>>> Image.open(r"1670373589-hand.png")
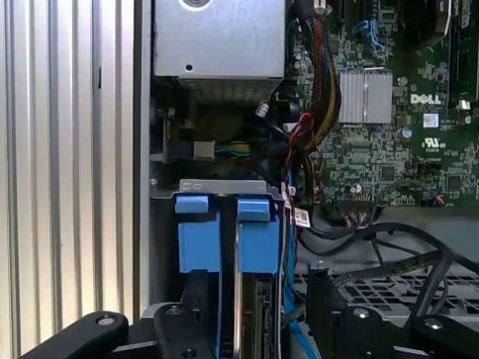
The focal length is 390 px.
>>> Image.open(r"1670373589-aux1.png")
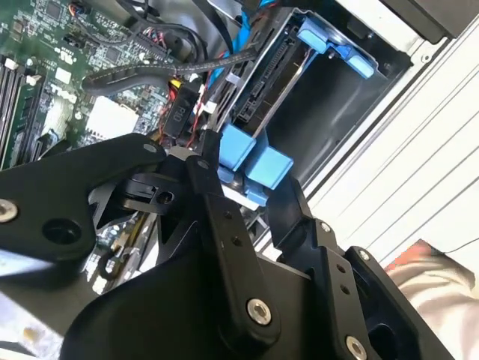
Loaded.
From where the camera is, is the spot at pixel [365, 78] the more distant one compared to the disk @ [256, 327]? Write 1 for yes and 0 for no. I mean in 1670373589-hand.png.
1

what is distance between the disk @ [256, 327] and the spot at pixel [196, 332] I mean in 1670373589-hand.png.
Approximately 4.8 inches.

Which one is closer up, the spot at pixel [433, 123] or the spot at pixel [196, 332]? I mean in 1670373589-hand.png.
That would be the spot at pixel [196, 332].

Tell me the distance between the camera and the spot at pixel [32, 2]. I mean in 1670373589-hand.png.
Estimated at 13.2 inches.

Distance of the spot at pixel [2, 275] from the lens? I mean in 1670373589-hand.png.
That's 13.7 inches.

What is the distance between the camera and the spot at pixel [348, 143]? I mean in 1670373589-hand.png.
13.2 inches or so.

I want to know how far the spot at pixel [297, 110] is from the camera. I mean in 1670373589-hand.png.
Maybe 11.8 inches.

